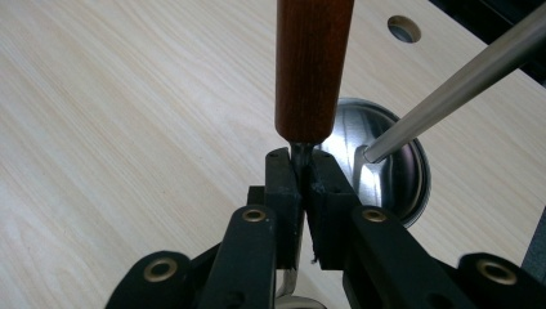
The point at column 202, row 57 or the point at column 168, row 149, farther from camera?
the point at column 202, row 57
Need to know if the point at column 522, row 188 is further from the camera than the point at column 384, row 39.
no
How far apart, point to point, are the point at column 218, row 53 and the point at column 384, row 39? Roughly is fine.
22cm
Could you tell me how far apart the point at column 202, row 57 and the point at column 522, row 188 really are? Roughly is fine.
38cm
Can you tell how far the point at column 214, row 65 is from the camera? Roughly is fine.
30cm
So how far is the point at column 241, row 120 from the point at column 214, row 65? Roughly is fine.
7cm
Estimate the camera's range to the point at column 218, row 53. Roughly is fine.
31cm
